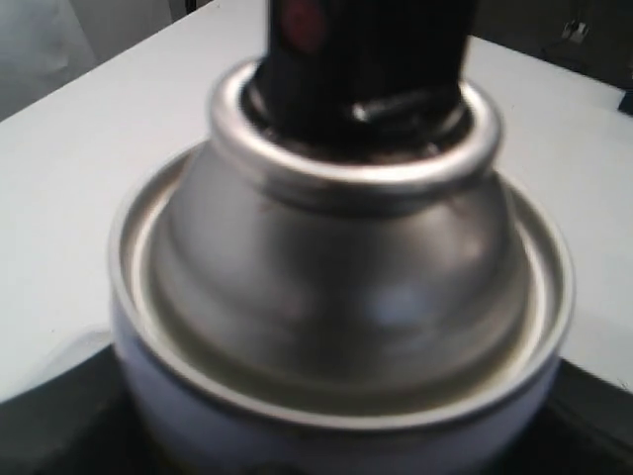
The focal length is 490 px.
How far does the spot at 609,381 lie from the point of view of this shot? 13.1 inches
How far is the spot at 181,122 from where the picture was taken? 19.1 inches
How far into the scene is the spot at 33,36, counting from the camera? 23.2 inches
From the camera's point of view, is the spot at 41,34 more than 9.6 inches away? Yep
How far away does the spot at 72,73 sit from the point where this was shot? 25.6 inches
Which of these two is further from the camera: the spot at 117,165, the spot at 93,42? The spot at 93,42
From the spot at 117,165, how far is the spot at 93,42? 17.0 inches
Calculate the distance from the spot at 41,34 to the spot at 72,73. 2.5 inches
